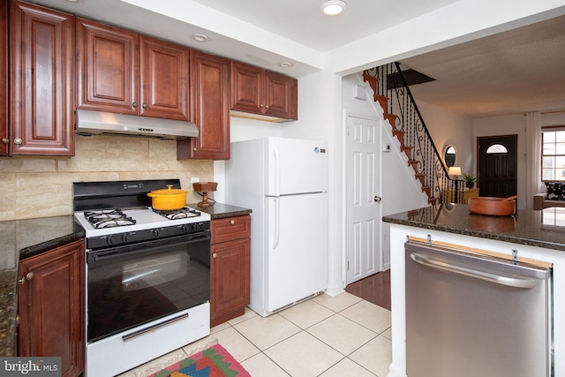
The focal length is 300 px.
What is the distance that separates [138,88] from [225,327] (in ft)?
6.63

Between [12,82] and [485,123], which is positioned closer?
[12,82]

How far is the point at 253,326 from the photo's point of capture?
99.7 inches

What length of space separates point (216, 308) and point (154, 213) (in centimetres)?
93

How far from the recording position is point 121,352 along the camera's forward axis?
1.95 m

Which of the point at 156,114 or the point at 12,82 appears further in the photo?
the point at 156,114

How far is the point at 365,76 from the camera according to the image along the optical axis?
351 cm

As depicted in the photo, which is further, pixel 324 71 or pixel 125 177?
pixel 324 71

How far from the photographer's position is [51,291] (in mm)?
1585

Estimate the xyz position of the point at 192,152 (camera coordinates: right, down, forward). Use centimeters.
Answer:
(-79, -31, 262)

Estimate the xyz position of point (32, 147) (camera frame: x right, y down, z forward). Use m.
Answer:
(-1.57, -0.26, 1.89)

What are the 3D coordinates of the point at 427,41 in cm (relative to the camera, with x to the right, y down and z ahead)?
(112, -113, 231)

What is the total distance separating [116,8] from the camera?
1941mm

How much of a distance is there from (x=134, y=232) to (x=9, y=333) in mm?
1316

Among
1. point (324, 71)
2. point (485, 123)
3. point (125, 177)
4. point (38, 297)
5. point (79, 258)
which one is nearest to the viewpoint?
point (38, 297)

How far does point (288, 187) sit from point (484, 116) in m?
7.65

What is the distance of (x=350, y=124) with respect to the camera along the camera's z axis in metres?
3.24

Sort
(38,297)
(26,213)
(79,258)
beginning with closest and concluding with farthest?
(38,297), (79,258), (26,213)

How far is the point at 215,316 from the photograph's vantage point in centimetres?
250

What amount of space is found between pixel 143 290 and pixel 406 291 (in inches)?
66.4

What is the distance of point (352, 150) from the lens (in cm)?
330

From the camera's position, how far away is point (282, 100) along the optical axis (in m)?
3.21

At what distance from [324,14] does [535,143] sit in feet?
24.6
